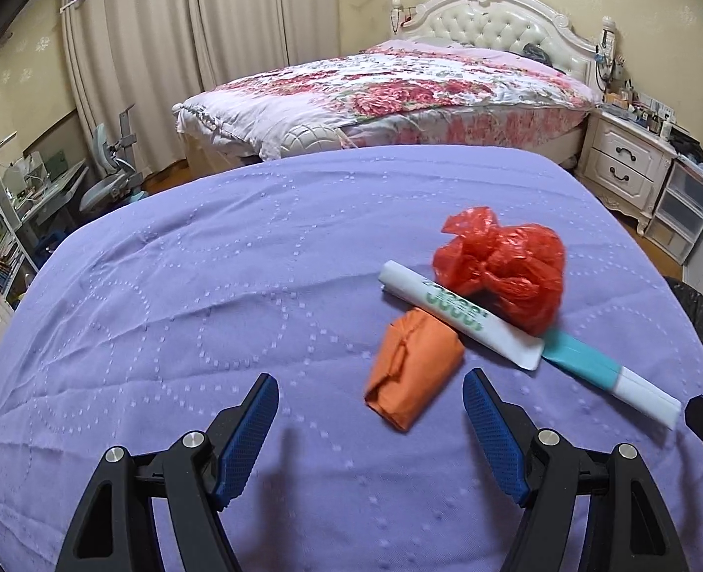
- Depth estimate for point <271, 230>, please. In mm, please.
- 229 mm
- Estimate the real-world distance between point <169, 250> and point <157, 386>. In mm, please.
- 137 mm
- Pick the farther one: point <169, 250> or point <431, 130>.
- point <431, 130>
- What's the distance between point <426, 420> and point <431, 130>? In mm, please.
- 588 mm
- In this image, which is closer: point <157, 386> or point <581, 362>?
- point <581, 362>
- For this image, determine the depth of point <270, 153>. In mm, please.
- 438 mm
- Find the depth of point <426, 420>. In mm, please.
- 118 mm
